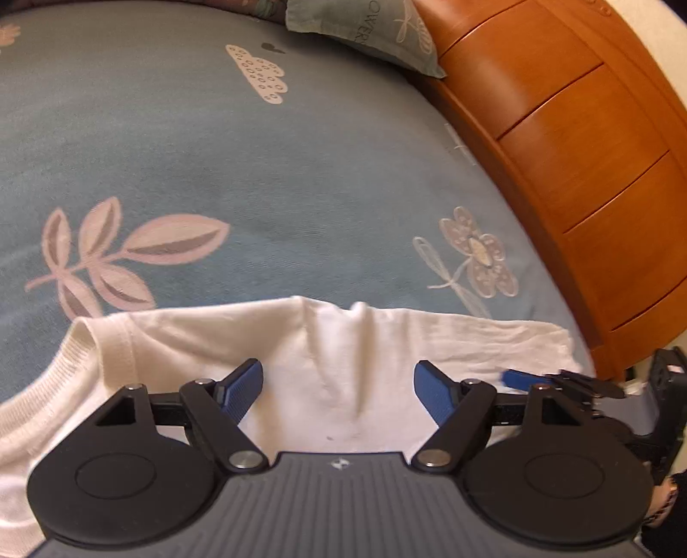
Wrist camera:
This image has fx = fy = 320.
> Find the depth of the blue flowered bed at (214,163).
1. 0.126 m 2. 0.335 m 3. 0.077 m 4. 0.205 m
4
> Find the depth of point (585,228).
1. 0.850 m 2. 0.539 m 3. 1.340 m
2
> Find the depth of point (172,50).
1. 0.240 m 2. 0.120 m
1
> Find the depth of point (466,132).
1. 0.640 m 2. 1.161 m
1
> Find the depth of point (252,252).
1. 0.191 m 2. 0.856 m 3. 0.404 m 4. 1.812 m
1
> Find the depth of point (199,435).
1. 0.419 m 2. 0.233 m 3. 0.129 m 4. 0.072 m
4
